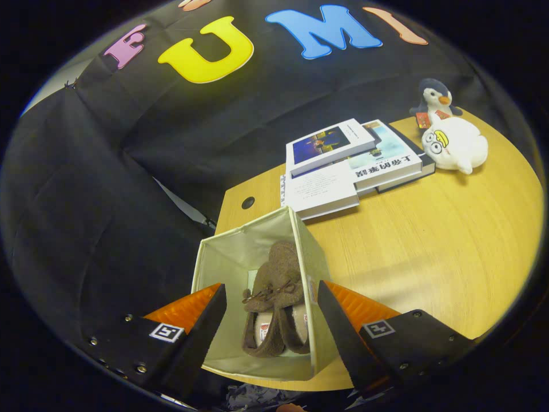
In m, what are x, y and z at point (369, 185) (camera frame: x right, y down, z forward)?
(0.204, -0.053, 0.365)

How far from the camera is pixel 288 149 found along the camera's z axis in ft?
1.79

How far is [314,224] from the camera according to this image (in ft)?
1.43

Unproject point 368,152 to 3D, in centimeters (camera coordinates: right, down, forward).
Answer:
(22.4, -14.9, 39.6)

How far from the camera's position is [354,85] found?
499 mm

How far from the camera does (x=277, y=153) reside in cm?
74.8

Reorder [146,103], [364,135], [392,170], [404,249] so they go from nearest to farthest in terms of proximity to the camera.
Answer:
1. [404,249]
2. [392,170]
3. [364,135]
4. [146,103]

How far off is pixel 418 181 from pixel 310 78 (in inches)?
20.42

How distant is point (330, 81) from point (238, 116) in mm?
376

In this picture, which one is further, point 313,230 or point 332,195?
point 313,230

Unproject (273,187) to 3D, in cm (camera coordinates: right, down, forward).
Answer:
(-0.3, -7.0, 62.9)

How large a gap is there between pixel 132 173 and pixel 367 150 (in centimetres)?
97.8

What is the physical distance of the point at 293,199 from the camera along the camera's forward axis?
0.42 meters

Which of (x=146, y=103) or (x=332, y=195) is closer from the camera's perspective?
(x=332, y=195)

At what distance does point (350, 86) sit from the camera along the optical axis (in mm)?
506

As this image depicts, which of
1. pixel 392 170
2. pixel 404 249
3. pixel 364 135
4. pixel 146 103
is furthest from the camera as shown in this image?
pixel 146 103

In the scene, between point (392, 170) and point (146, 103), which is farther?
point (146, 103)

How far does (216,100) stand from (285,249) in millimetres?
644

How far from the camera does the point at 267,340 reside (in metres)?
0.22

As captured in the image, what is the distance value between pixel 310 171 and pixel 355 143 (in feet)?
0.46

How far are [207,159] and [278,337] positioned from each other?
0.79 meters

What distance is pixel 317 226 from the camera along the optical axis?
42.6cm

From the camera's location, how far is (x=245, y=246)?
346 mm
